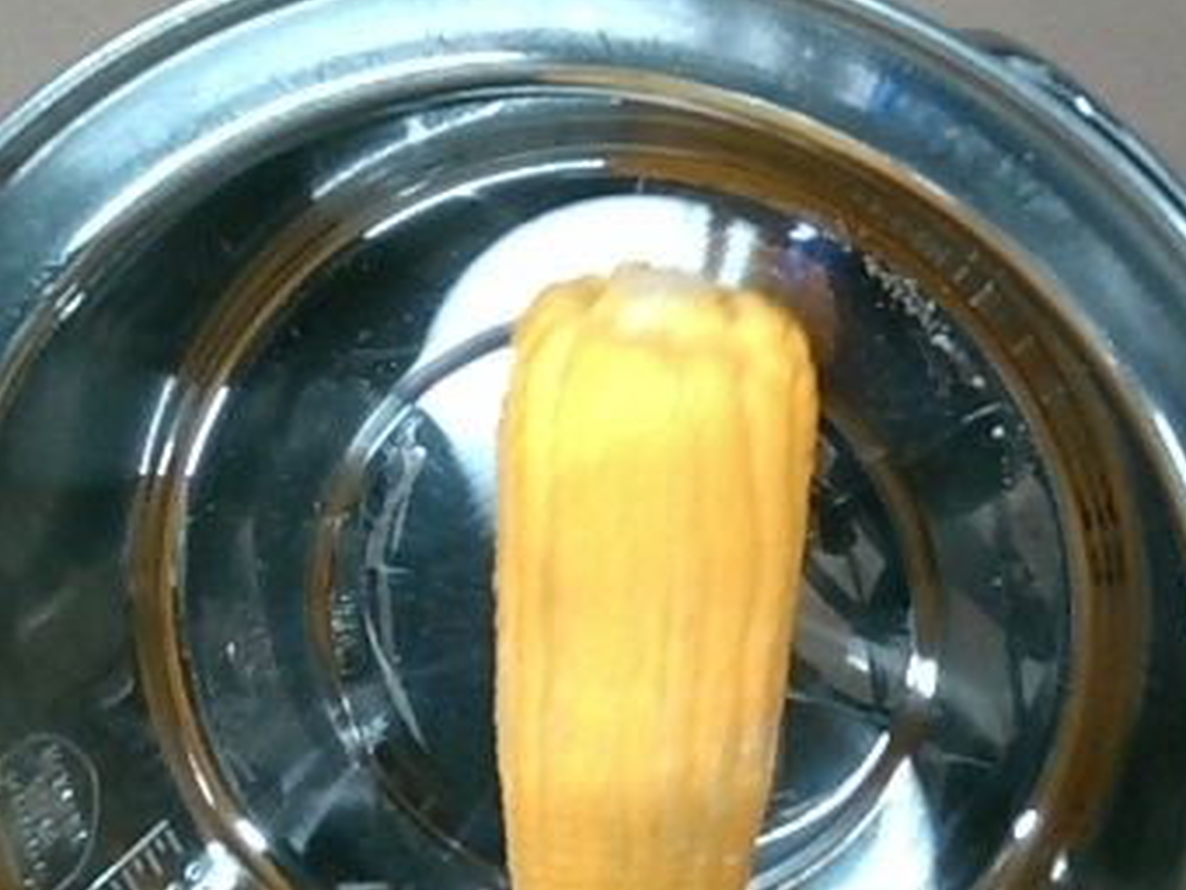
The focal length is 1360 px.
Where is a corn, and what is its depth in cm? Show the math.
Location: (654, 455)
Edge pixels: (496, 651), (784, 683)
Span in pixels = sqrt((784 - 496)^2 + (683 - 651)^2) = 290 px
True span: about 4.4 cm
Distance from the camera = focal length * true span / span in pixels = 1360 * 4.4 / 290 = 20.6 cm
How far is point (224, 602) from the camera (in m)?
0.27
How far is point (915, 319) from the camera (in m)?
0.24
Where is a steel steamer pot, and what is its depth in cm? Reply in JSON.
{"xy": [127, 657], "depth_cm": 25.7}
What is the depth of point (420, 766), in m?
0.29
